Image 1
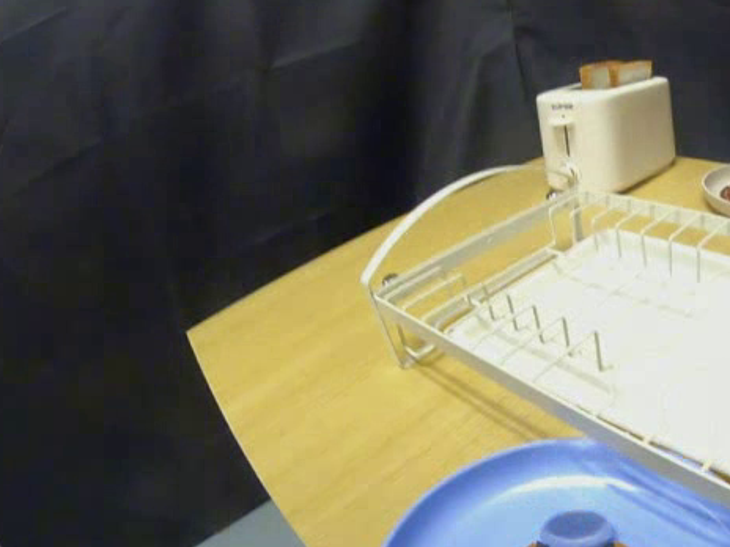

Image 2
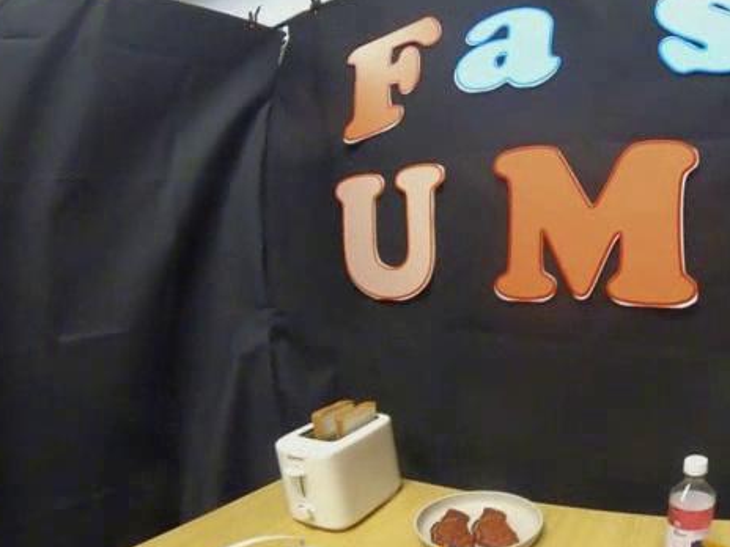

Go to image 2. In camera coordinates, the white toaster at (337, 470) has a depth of 714mm.
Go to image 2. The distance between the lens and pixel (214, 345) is 1196mm.
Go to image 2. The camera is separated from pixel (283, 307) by 1252mm.
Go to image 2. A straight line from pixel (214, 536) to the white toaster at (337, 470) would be 271mm long.
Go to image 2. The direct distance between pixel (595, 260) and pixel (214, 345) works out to 879mm.
